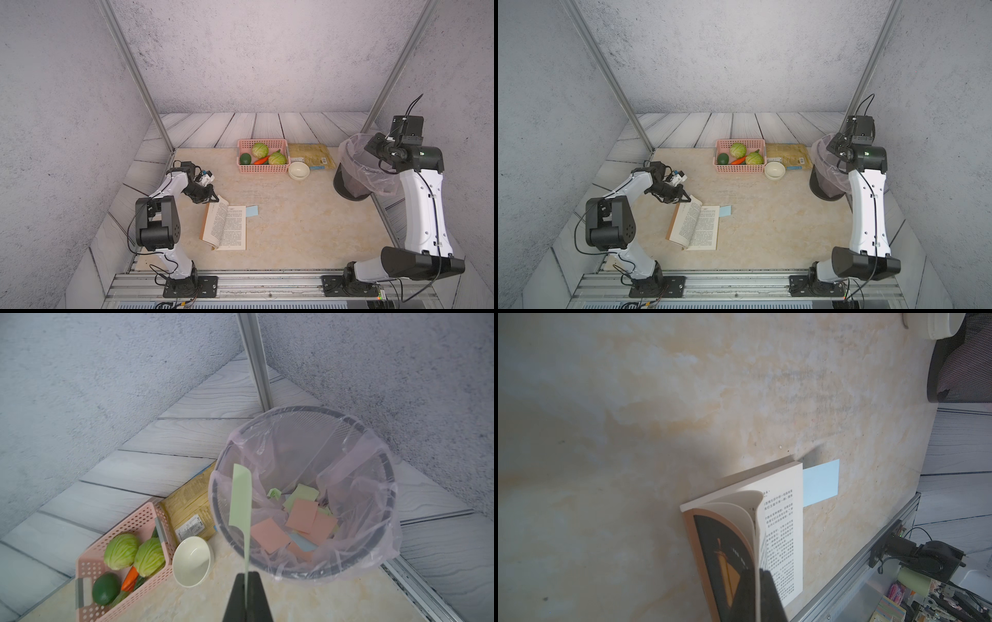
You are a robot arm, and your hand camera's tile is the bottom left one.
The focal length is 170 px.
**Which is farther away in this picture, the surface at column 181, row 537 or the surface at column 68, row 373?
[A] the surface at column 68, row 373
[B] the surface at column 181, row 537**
B

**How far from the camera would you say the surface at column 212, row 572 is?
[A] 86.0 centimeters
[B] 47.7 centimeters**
B

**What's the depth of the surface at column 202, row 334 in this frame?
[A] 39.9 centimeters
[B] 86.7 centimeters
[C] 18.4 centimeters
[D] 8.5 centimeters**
A

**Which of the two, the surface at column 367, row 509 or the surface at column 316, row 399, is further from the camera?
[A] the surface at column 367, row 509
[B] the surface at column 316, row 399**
B

